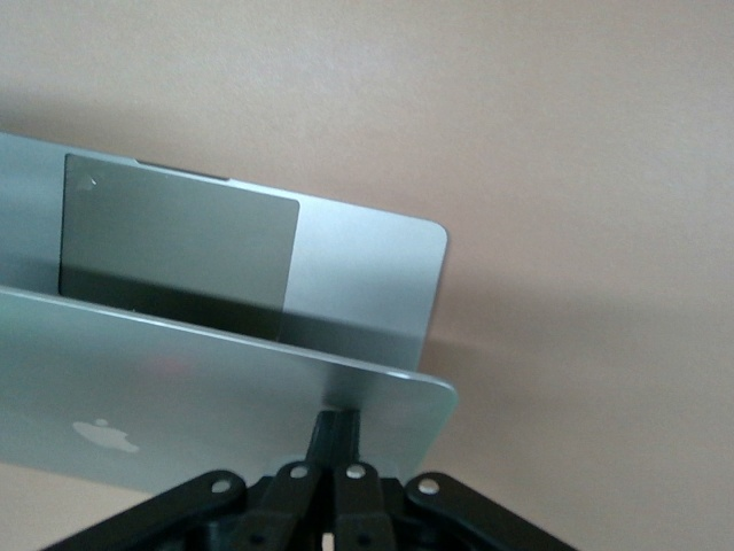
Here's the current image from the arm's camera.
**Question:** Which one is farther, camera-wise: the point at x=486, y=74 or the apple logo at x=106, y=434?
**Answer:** It's the point at x=486, y=74.

